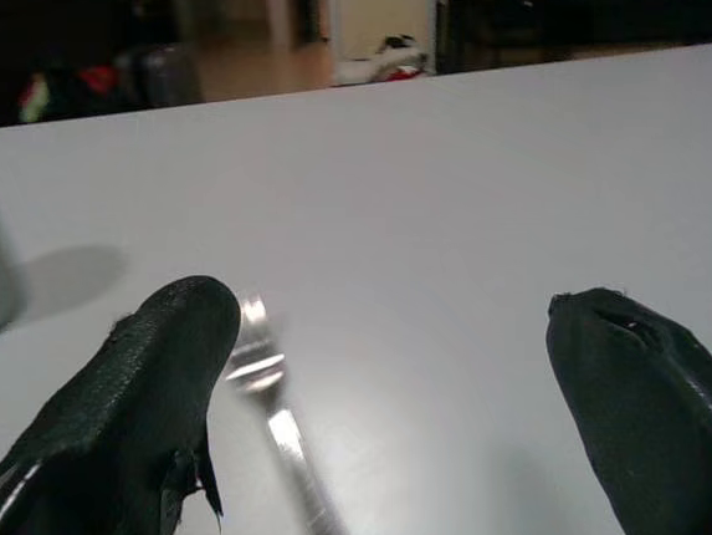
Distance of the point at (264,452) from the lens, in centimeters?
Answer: 20.4
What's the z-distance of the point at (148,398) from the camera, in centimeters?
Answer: 6.5
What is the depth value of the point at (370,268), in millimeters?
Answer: 310
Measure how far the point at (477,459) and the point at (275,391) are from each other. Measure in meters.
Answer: 0.092
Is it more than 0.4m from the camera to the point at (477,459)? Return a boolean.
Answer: False
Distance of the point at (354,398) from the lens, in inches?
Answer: 8.9
